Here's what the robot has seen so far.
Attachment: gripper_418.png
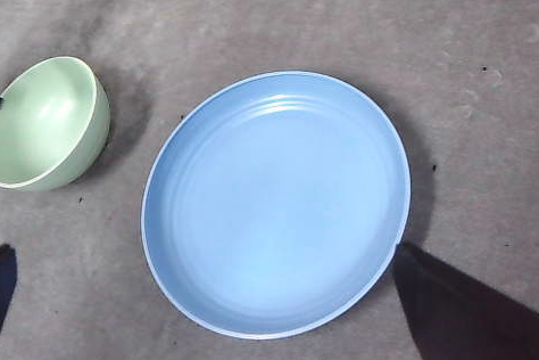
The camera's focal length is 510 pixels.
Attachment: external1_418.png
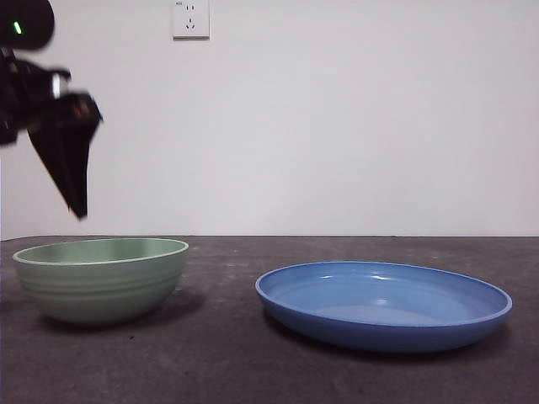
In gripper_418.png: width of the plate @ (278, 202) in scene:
19.0 centimetres
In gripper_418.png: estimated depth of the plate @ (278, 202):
37.7 centimetres
